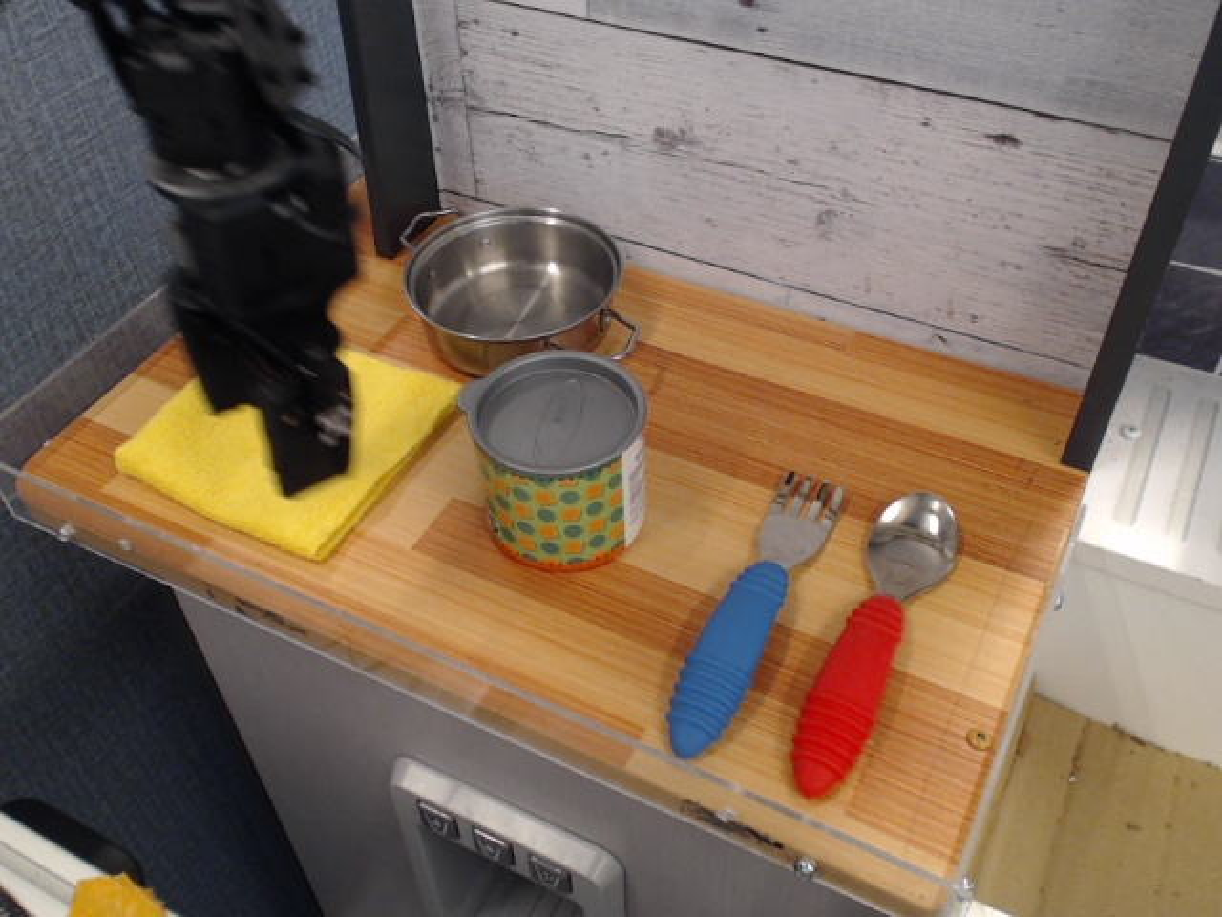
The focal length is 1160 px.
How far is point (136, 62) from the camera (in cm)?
31.6
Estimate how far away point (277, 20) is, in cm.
32.6
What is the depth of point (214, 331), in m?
0.41
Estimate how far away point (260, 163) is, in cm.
33.7
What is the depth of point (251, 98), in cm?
33.1
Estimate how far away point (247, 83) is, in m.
0.33
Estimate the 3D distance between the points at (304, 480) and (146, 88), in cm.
13.2
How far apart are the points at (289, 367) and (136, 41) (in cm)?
10.0
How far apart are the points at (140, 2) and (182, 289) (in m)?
0.10
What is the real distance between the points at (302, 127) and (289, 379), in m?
0.08
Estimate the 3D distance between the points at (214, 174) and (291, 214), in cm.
2.8
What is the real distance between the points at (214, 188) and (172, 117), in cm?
2.2
